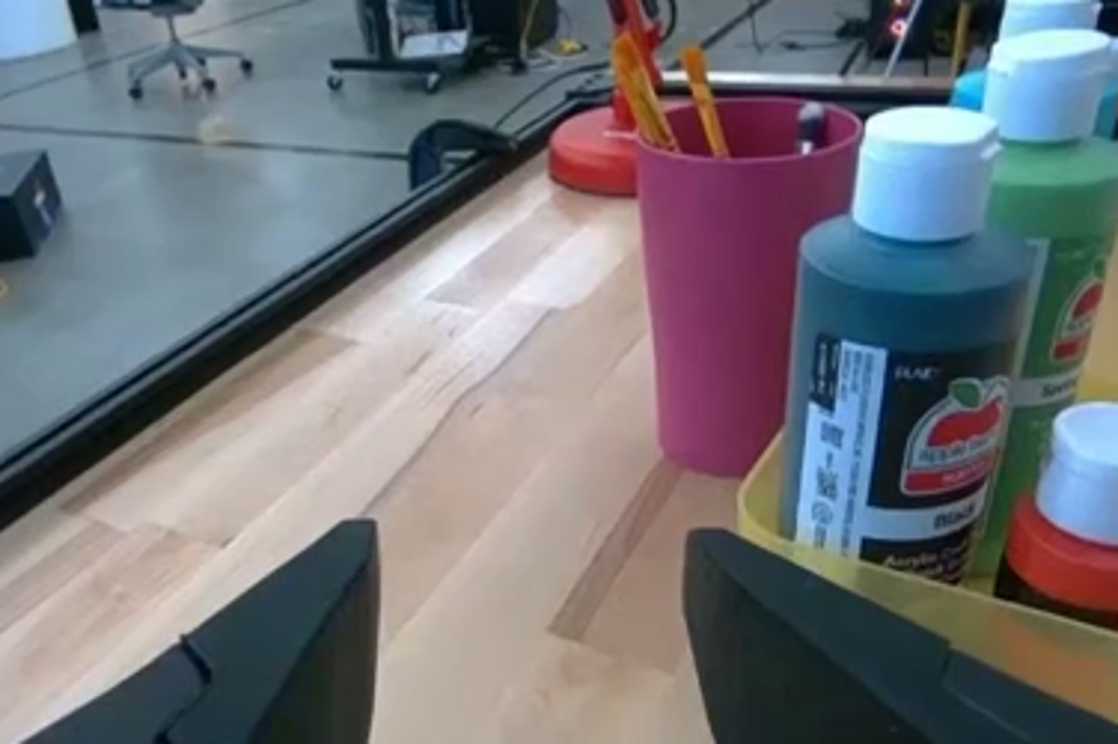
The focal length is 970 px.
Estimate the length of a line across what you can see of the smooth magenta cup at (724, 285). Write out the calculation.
True span ≈ 14.2 cm
Opposite edges: (694, 471), (756, 98)
Span in pixels = √((756 - 694)² + (471 - 98)²) = 378 px
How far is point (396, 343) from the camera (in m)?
0.491
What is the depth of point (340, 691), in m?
0.085
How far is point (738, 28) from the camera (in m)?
3.460
